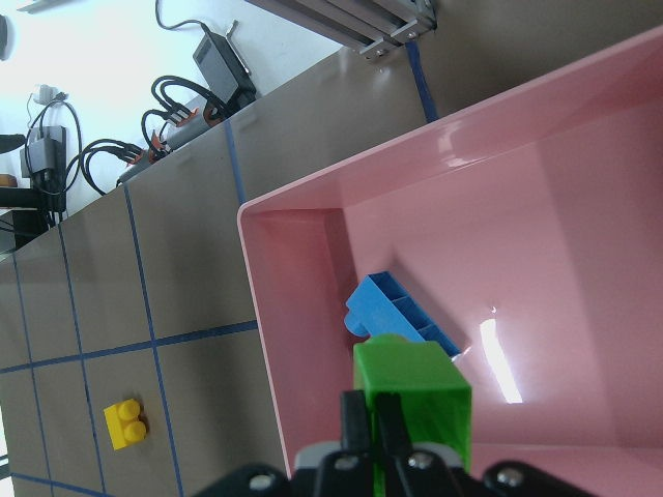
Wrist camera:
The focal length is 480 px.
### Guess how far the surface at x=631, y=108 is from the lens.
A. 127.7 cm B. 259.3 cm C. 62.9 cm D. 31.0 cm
D

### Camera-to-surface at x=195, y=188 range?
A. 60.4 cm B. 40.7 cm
A

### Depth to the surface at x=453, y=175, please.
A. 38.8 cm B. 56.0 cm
A

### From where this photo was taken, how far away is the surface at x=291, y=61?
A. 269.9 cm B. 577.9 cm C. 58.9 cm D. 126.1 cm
C

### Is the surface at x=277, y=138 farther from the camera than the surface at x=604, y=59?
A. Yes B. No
A

